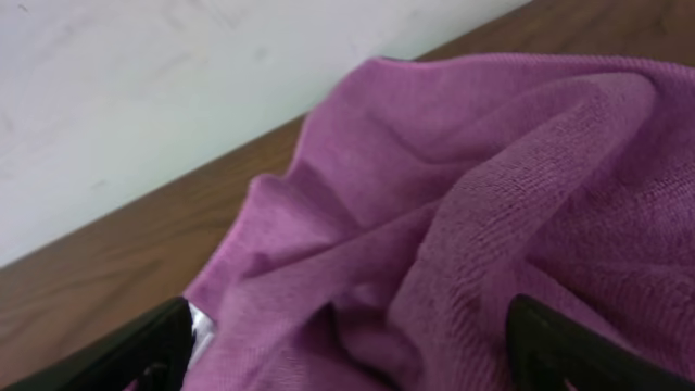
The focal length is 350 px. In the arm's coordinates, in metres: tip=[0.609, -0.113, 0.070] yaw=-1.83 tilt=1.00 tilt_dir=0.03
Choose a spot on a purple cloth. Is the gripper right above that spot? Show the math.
Purple cloth: pixel (339, 294)
Spot straight below the gripper: (414, 349)
Offset right in the image ≈ -0.021 m
Offset up in the image ≈ 0.018 m
Image right, in the arm's axes = (cos(yaw), sin(yaw)) = (cos(-1.83), sin(-1.83)) = (-0.256, -0.967)
Image up, in the arm's axes = (-sin(yaw), cos(yaw)) = (0.967, -0.256)
Move = offset right * image right + offset up * image up = -0.021 * (-0.256, -0.967) + 0.018 * (0.967, -0.256) = (0.023, 0.016) m
New position = tip + move = (0.609, -0.113) + (0.023, 0.016) = (0.632, -0.097) m
Distance to move = sqrt(0.023^2 + 0.016^2) = 0.028 m
Lined up (within 0.02 m)? 0.028 >= 0.02, so no
